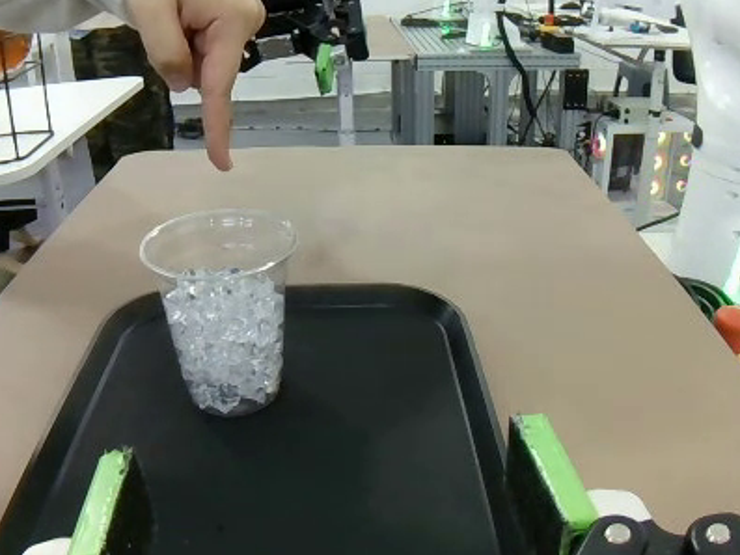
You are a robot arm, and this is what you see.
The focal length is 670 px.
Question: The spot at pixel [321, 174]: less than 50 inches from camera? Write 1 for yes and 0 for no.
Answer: 1

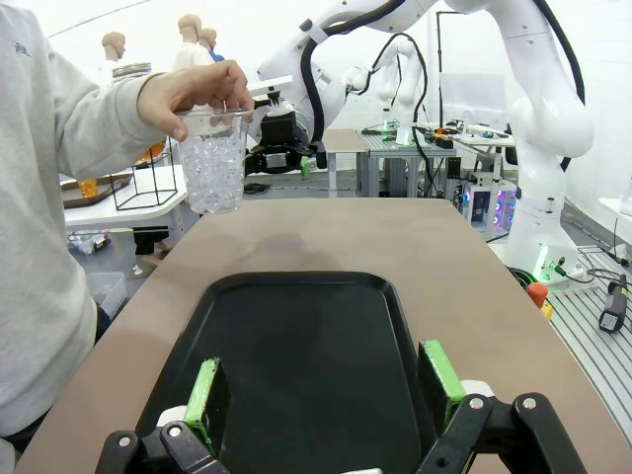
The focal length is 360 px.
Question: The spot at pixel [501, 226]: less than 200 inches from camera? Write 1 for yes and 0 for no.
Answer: 1

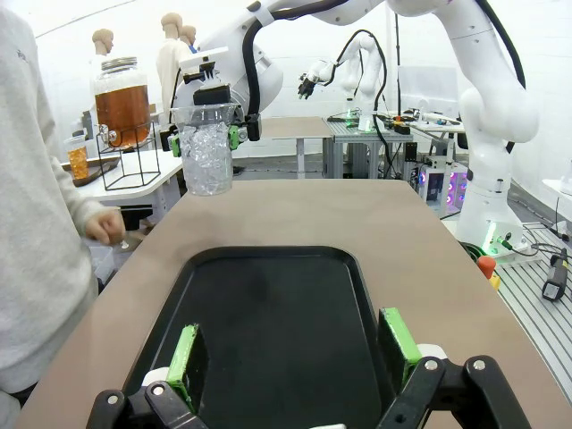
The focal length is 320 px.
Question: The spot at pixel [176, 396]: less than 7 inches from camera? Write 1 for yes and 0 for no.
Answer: 1

